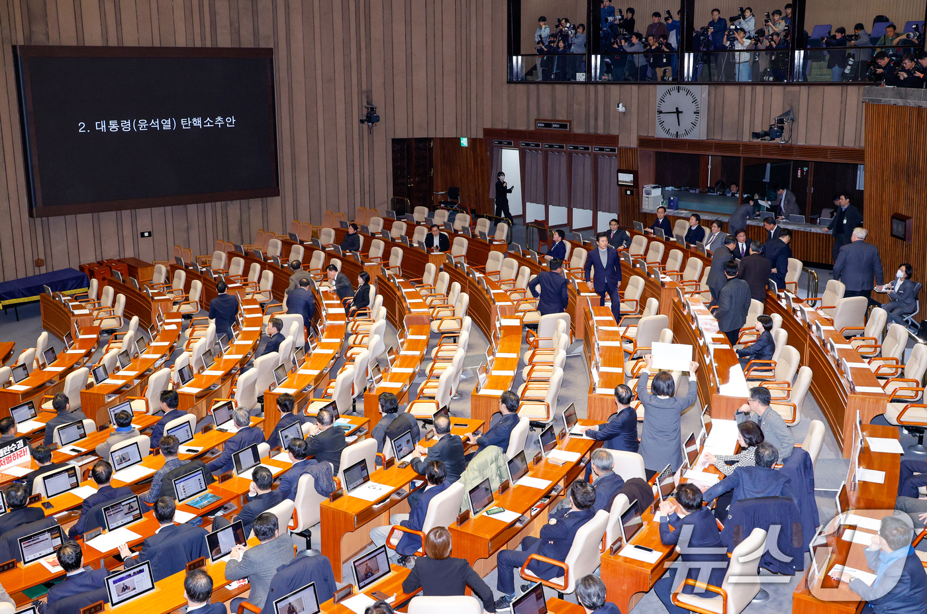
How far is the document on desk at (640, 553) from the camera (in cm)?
565.6
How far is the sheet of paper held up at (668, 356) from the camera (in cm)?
774.2
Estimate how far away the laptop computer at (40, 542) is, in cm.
649.2
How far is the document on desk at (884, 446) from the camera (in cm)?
677.0
